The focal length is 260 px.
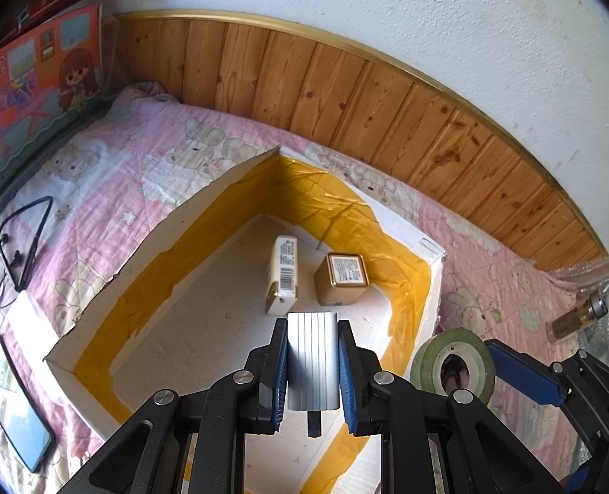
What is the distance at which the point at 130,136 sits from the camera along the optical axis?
1.298 ft

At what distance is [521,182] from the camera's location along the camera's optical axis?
1.372 ft

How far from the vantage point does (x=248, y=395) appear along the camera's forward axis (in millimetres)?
73

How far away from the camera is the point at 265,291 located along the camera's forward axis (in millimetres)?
288

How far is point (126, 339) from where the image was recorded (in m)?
0.196

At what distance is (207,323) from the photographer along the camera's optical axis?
26.2 centimetres

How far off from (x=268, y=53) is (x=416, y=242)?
424 millimetres

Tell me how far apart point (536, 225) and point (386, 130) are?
46.2cm

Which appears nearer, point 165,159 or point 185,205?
point 185,205

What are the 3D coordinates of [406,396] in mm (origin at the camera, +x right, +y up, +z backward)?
(30, -44, -65)

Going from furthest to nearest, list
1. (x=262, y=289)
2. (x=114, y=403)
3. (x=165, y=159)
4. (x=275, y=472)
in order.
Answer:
1. (x=165, y=159)
2. (x=262, y=289)
3. (x=275, y=472)
4. (x=114, y=403)

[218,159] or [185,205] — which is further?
[218,159]

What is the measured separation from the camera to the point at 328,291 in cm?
29.0

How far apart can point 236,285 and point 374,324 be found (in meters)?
0.178

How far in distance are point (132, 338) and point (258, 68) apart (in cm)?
48.8

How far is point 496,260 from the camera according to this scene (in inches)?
19.32

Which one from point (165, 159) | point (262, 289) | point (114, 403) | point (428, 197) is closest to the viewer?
point (114, 403)

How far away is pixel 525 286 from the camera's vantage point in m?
0.480

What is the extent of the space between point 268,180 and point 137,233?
18.7 centimetres

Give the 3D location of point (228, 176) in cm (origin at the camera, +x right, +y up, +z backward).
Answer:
(-7.2, 6.7, -23.6)

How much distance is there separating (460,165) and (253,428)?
563 mm

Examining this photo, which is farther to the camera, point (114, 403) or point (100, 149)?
point (100, 149)

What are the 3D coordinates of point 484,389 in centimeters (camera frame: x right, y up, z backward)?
(8.7, -6.8, -9.2)
